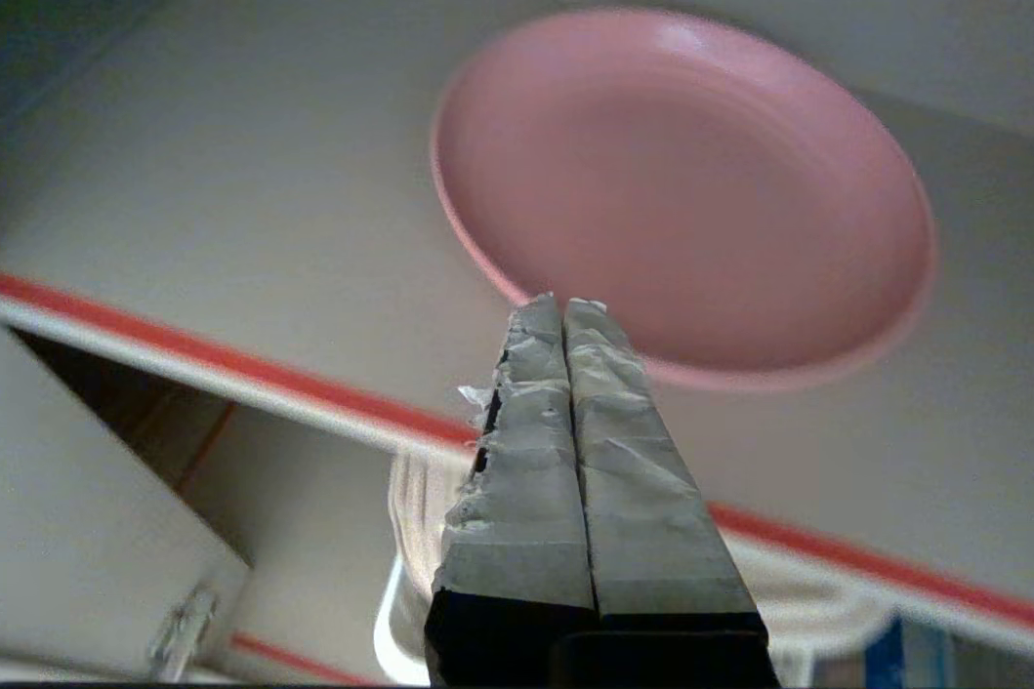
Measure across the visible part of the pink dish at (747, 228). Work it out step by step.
Actual span ≈ 20.1 cm
Endpoints: (457, 74), (915, 317)
Span in pixels = √((915 - 457)² + (317 - 74)²) = 518 px
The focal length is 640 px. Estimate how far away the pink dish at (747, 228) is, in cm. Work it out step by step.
Distance = focal length · actual span / span in pixels = 640 · 20.1 / 518 = 24.8 cm
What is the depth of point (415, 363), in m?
0.220
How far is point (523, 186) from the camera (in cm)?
25.5
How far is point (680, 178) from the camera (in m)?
0.275
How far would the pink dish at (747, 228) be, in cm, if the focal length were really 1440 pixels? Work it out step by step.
Distance = focal length · actual span / span in pixels = 1440 · 20.1 / 518 = 55.9 cm
